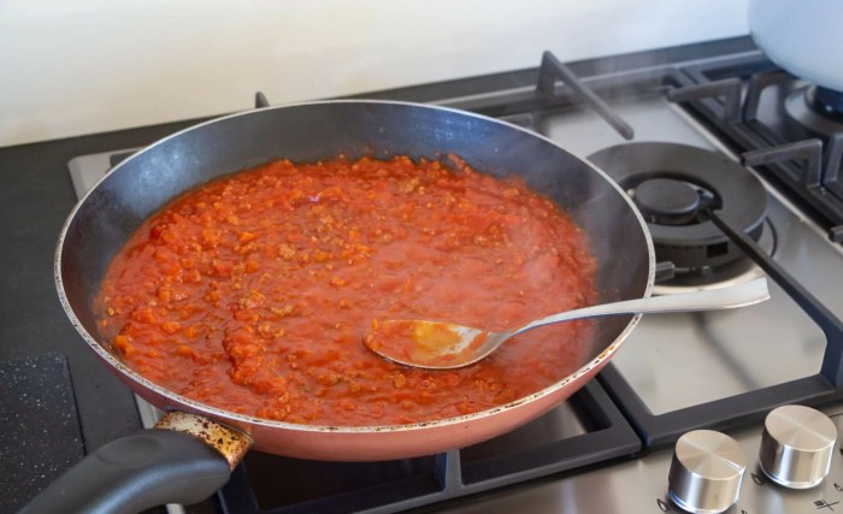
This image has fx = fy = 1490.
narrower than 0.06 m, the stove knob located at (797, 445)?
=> yes
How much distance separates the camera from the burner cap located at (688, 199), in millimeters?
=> around 850 mm
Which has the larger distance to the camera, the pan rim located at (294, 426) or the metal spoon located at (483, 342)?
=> the metal spoon
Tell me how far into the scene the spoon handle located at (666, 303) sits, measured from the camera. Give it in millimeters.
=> around 687 mm
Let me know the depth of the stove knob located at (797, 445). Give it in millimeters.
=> around 674 mm
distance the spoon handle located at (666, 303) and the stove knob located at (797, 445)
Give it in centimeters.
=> around 8.7 cm
